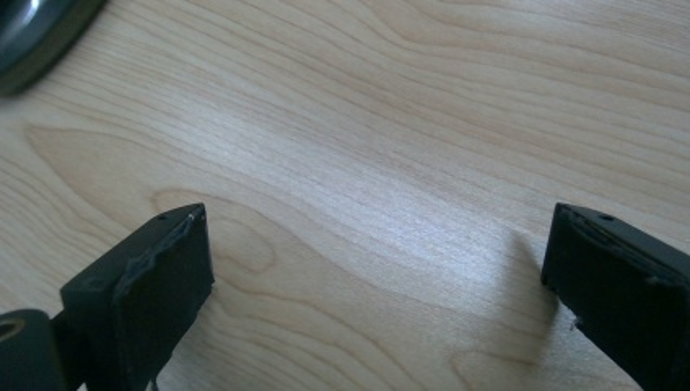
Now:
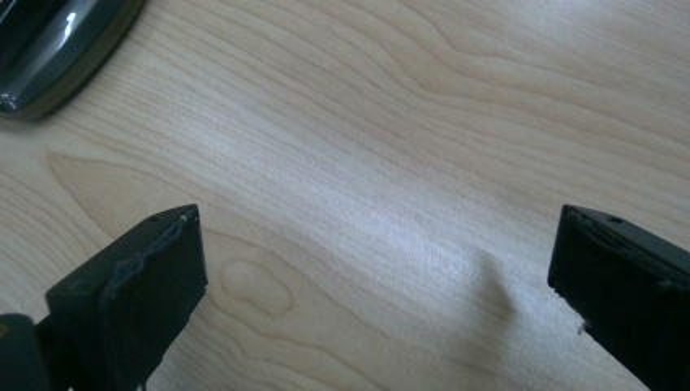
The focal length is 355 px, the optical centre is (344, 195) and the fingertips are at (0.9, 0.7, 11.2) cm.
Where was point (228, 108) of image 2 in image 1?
[207, 71]
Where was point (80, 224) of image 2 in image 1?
[58, 192]
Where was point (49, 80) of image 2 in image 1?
[20, 51]
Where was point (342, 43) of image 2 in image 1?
[321, 1]
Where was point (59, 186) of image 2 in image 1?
[36, 156]
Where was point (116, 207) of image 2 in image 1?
[93, 174]
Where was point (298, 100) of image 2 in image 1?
[277, 59]
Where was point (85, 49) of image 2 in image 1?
[57, 19]
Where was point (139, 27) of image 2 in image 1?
[115, 1]
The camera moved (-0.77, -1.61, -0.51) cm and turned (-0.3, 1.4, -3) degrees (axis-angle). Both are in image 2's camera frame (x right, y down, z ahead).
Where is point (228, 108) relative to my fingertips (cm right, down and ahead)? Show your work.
In image 1: (207, 71)
Lens distortion: small
Without the rotation = (207, 71) rotated by (0.3, -1.4, 3) degrees = (204, 60)
Parallax in y = 60 − 108 = -48 px
Pixels from centre = 60 − 195 = -135 px
Depth = (focal length × move down − pixels from centre × move ahead) ÷ parallax = (355 × (-1.61) − (-135) × (-0.51)) ÷ (-48) = (-571.55 − 68.85) ÷ (-48) = -640.4 ÷ (-48) = 13.3 cm
Right of the camera = (x − centre x) × depth ÷ focal length = (228 − 344) × 13.3 ÷ 355 = -4.3 cm
Down from the camera = (y − centre y) × depth ÷ focal length = (108 − 195) × 13.3 ÷ 355 = -3.3 cm
Offset = (right, down, depth) − fingertips = (-4.3, -3.3, 13.3) − (0.9, 0.7, 11.2) = (-5.2, -4.0, 2.1) cm
Between the fingers? no
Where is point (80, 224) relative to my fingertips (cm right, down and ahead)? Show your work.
In image 1: (58, 192)
Lens distortion: small
Without the rotation = (58, 192) rotated by (0.3, -1.4, 3) degrees = (44, 175)
Parallax in y = 175 − 224 = -49 px
Pixels from centre = 175 − 195 = -20 px
Depth = (focal length × move down − pixels from centre × move ahead) ÷ parallax = (355 × (-1.61) − (-20) × (-0.51)) ÷ (-49) = (-571.55 − 10.2) ÷ (-49) = -581.75 ÷ (-49) = 11.9 cm
Right of the camera = (x − centre x) × depth ÷ focal length = (80 − 344) × 11.9 ÷ 355 = -8.8 cm
Down from the camera = (y − centre y) × depth ÷ focal length = (224 − 195) × 11.9 ÷ 355 = 1.0 cm
Offset = (right, down, depth) − fingertips = (-8.8, 1.0, 11.9) − (0.9, 0.7, 11.2) = (-9.7, 0.3, 0.7) cm
Between the fingers? no
